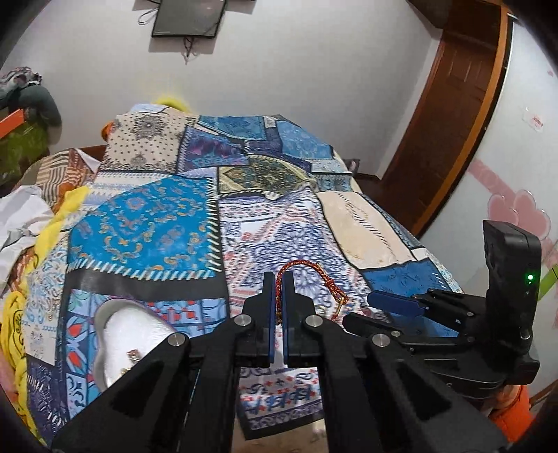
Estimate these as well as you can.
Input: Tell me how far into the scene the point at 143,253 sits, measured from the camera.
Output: 23.2 cm
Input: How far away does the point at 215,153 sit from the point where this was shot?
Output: 60.2 cm
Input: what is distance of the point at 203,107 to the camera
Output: 121.6 cm
